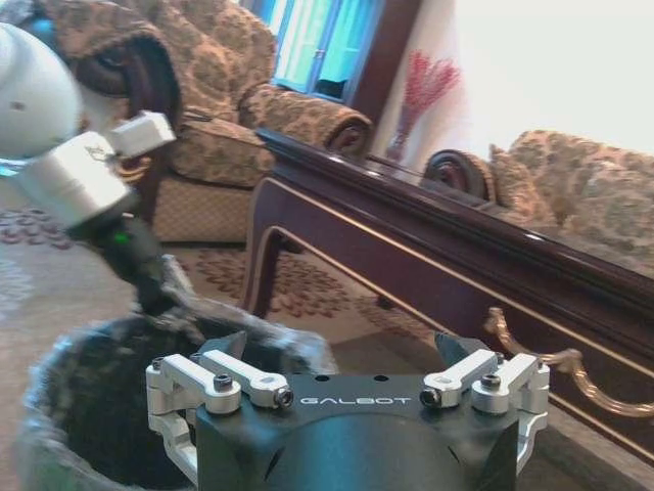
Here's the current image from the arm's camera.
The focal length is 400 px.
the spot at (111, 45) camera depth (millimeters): 960
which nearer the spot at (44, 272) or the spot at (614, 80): spot at (44, 272)
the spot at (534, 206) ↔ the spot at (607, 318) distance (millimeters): 1466
